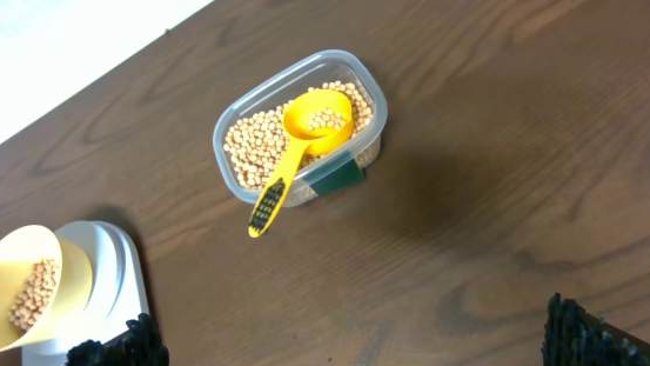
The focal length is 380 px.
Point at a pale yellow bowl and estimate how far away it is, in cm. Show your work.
Position in the image: (32, 245)
Endpoints: (31, 225), (31, 343)
Size in pixels = 343 - 225 = 118 px
Physical size ≈ 11.7 cm
Distance = focal length · physical size / size in pixels = 380 · 11.7 / 118 = 37.7 cm
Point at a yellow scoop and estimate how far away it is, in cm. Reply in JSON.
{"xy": [314, 141], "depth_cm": 32.6}
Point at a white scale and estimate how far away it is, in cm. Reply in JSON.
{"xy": [118, 301], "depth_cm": 38.9}
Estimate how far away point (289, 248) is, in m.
0.380
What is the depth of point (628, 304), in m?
0.281
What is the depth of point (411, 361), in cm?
31.1
